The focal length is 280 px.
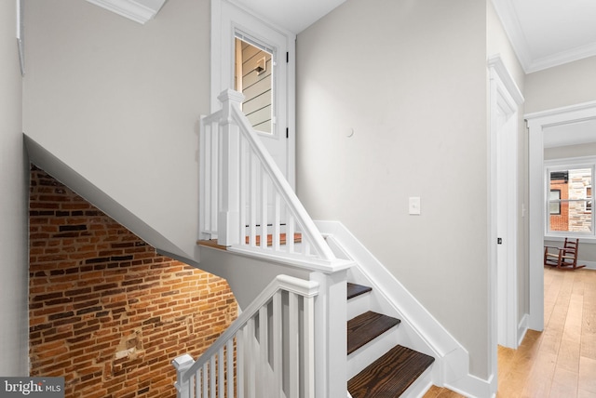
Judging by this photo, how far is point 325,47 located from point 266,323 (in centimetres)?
254

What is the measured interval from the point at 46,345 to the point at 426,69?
3870mm

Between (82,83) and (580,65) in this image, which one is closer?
(82,83)

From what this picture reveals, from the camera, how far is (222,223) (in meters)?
1.80

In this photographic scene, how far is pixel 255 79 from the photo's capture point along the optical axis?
2.96 m

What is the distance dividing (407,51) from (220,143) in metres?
1.57

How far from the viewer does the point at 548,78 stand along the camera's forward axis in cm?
280

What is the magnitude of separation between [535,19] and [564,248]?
5.62m

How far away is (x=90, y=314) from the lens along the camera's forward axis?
2.69 meters

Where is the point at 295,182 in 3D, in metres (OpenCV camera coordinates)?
(-0.03, -0.18, 3.06)

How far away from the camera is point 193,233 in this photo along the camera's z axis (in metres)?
2.12

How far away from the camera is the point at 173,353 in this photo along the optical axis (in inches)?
125

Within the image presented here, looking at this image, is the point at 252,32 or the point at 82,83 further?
the point at 252,32

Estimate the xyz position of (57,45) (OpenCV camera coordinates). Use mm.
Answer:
(-1326, -849, 1556)

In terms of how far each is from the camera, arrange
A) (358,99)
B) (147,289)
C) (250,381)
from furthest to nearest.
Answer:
(147,289) > (358,99) > (250,381)

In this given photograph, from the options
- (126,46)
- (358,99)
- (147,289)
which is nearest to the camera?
(126,46)

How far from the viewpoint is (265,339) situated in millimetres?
1395

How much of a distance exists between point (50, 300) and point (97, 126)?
1856 millimetres

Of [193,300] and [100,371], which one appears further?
[193,300]

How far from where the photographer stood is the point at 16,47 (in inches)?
40.6

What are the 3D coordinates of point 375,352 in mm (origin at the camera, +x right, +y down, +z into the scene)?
(523, 1037, 1900)

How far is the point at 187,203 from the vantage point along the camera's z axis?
2.08m

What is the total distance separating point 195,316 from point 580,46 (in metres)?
4.76
